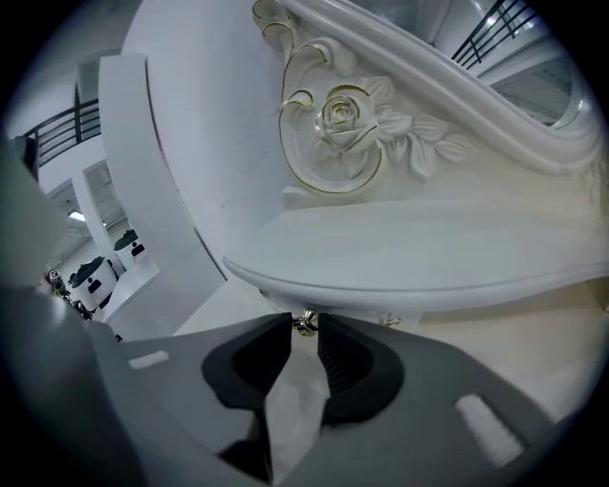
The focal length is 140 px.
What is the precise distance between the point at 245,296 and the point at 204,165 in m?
0.389

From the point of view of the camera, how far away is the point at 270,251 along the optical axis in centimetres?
12.8

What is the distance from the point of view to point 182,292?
555 millimetres

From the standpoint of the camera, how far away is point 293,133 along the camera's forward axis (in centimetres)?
14.7

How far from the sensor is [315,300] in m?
0.074

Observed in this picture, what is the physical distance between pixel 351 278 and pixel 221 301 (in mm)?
236

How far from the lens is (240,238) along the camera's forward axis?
437 millimetres

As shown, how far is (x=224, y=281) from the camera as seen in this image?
0.760 metres

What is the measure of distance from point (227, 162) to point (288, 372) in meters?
0.402

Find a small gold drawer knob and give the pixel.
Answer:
(304,326)

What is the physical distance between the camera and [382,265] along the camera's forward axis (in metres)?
0.073

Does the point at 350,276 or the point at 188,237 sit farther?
the point at 188,237

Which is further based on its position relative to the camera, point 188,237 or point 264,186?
point 188,237

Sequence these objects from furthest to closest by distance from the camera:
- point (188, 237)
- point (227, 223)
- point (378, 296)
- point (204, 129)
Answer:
1. point (188, 237)
2. point (227, 223)
3. point (204, 129)
4. point (378, 296)

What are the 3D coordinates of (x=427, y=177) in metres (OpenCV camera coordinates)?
(0.127, -0.068, 0.114)

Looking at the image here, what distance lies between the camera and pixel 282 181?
10.02 inches

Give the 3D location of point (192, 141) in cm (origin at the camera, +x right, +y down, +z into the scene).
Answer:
(-33.1, -30.1, 30.7)

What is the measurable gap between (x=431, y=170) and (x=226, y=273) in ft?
2.823
